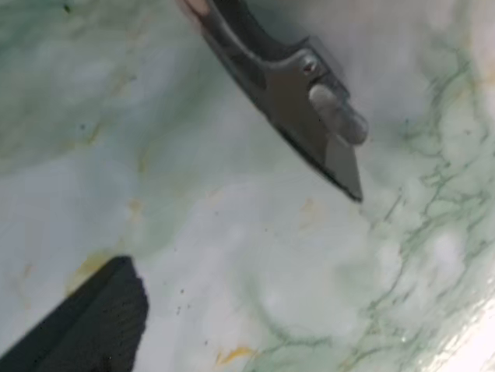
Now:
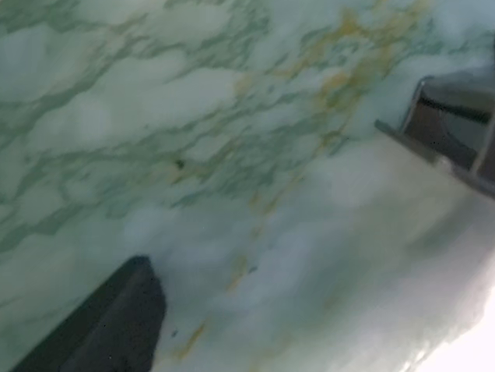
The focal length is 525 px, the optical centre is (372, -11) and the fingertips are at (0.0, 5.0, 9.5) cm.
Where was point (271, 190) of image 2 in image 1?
[137, 20]
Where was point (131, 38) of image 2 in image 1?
out of view
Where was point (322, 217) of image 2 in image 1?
[180, 36]
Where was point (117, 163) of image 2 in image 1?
[22, 12]
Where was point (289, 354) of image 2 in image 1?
[169, 136]
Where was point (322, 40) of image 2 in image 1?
out of view
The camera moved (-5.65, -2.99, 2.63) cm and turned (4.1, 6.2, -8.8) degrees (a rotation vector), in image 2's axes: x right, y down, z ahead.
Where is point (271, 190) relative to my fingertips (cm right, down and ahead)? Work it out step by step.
Same point in image 1: (137, 20)
Lens distortion: small
With the camera's turn undone = (137, 20) rotated by (-4.1, -6.2, 8.8) degrees = (59, 17)
Parallax in x = 59 - 271 = -212 px
Pixels from centre = 59 - 372 = -313 px
Depth = (focal length * move right - pixels from centre * move ahead) / parallax = (525 * (-5.65) - (-313) * 2.63) / (-212) = (-2966.25 - (-823.19)) / (-212) = -2143.06 / (-212) = 10.1 cm
Right of the camera ~ -2.0 cm
Down from the camera ~ 3.6 cm
From the fingertips = (right, down, depth) - fingertips = (-2.0, 3.6, 10.1) - (0.0, 5.0, 9.5) = (-2.0, -1.4, 0.6) cm
Is that point where the fingertips would close? maybe
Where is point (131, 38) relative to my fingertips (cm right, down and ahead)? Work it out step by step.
Same point in image 1: out of view, so can't triangulate
Estimated depth ~ 9.7 cm
Right of the camera = (x - centre x) * depth / focal length = (131 - 372) * 9.7 / 525 = -4.5 cm
Down from the camera = (y - centre y) * depth / focal length = (38 - (-11)) * 9.7 / 525 = 0.9 cm
From the fingertips = (right, down, depth) - fingertips = (-4.5, 0.9, 9.7) - (0.0, 5.0, 9.5) = (-4.5, -4.1, 0.2) cm
Is that point where the fingertips would close? no
